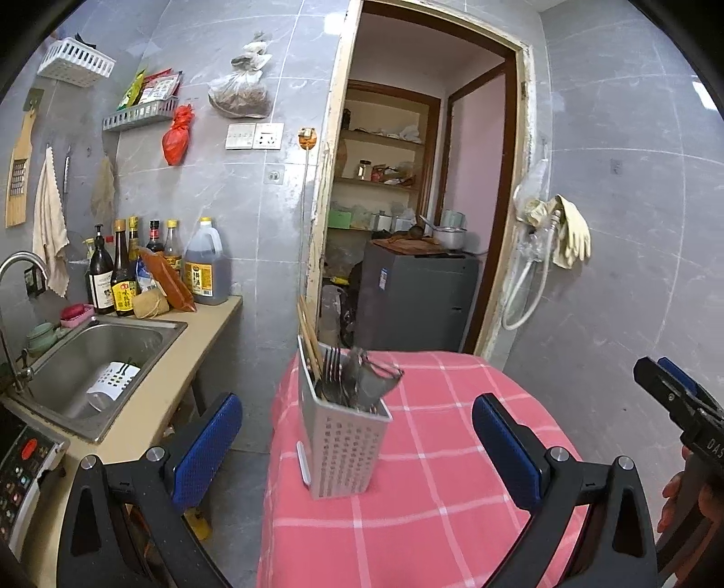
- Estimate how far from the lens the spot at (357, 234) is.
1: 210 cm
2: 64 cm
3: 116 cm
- 1
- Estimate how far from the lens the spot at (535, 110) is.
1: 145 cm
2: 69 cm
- 2
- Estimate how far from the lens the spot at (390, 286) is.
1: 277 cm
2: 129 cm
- 2
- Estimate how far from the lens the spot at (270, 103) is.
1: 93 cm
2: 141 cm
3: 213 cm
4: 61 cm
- 4
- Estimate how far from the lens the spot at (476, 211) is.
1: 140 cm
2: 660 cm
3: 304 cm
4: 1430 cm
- 1
